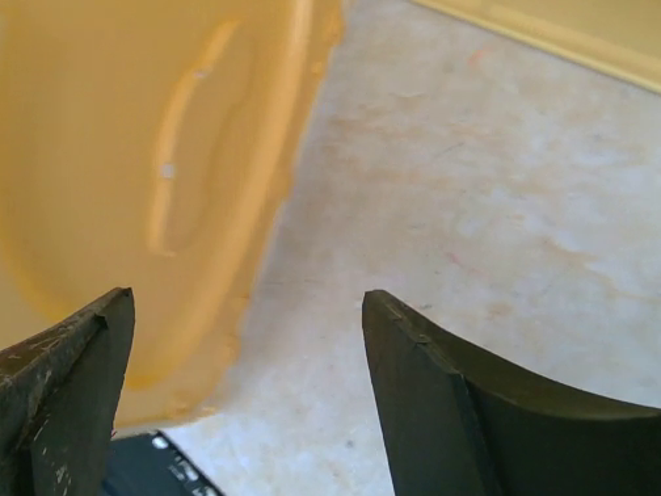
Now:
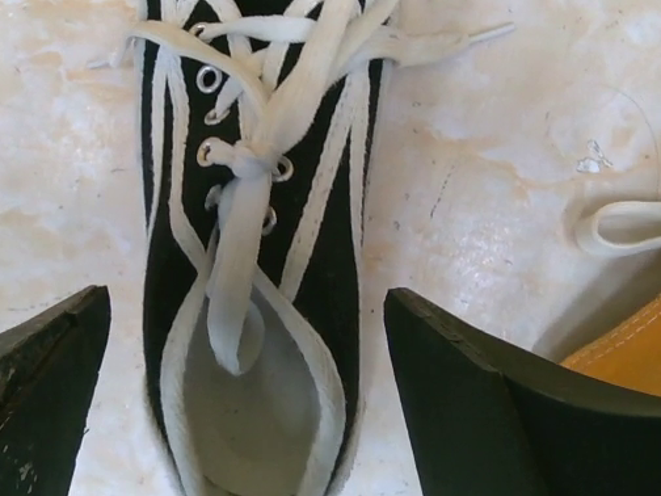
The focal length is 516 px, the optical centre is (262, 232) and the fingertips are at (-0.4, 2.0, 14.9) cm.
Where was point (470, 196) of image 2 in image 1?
[575, 289]
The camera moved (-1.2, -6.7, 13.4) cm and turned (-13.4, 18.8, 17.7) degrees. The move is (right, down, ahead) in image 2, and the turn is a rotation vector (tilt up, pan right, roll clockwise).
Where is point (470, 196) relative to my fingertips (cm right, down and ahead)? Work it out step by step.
Same point in image 1: (575, 289)
Lens distortion: small
Corrected for the turn = (575, 289) rotated by (13.4, -18.8, -17.7) degrees = (366, 106)
Disparity in x = 366 − 470 = -104 px
Pixels from centre = 366 − 262 = 104 px
Depth = (focal length × move right − pixels from centre × move ahead) ÷ disparity = (516 × (-1.2) − 104 × 13.4) ÷ (-104) = (-619.2 − 1393.6) ÷ (-104) = -2012.8 ÷ (-104) = 19.4 cm
Right of the camera = (x − centre x) × depth ÷ focal length = (470 − 262) × 19.4 ÷ 516 = 7.8 cm
Down from the camera = (y − centre y) × depth ÷ focal length = (196 − 232) × 19.4 ÷ 516 = -1.4 cm
From the fingertips = (right, down, depth) − fingertips = (7.8, -1.4, 19.4) − (-0.4, 2.0, 14.9) = (8.2, -3.4, 4.5) cm
Between the fingers? no
